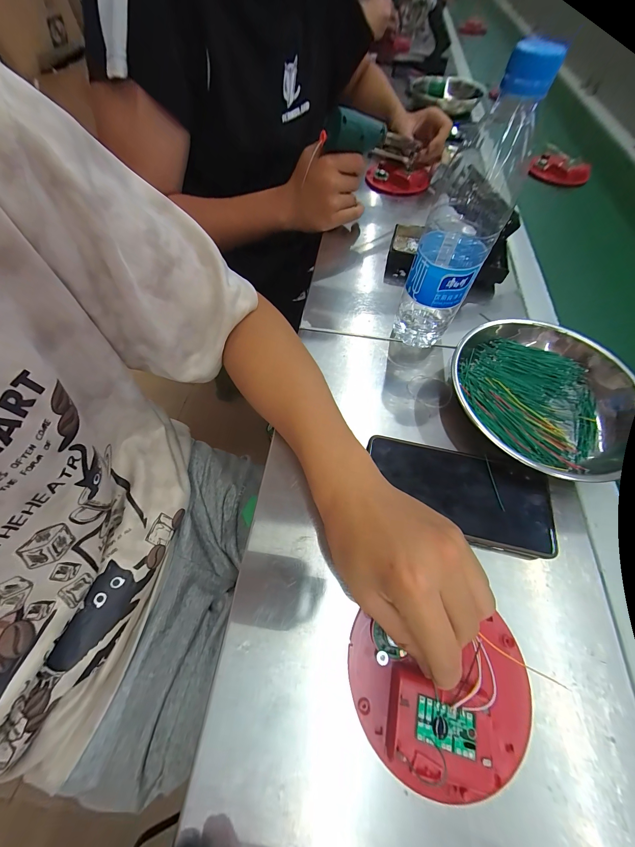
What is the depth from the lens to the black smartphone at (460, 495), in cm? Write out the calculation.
Edges: (371, 457), (551, 501)
Physical span parallel to the image plane ≈ 16.8 cm
Apparent span = √((551 − 371)² + (501 − 457)²) = 185 px
Focal length ≈ 280 px
Distance from the camera = focal length × physical span ÷ apparent span = 280 × 16.8 ÷ 185 = 25.4 cm
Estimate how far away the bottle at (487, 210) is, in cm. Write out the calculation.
Edges: (542, 38), (413, 348)
Physical span parallel to the image plane ≈ 31.0 cm
Apparent span = √((542 − 413)² + (348 − 38)²) = 336 px
Distance from the camera = focal length × physical span ÷ apparent span = 280 × 31.0 ÷ 336 = 25.8 cm
